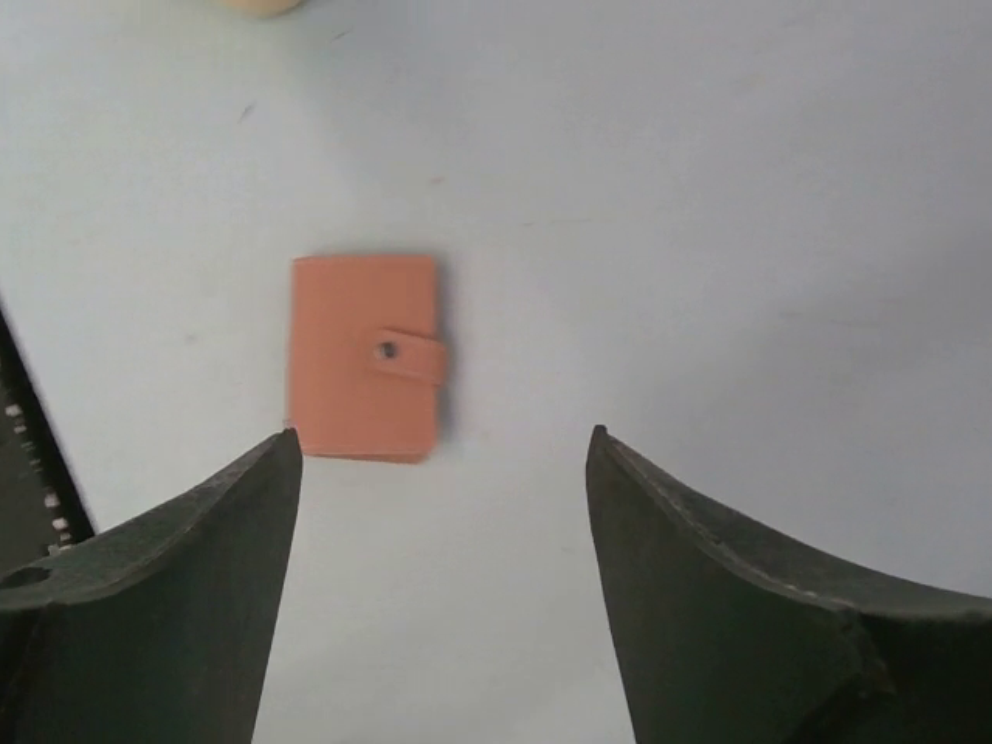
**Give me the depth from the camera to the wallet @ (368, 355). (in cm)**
34.6

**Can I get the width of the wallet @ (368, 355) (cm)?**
8.2

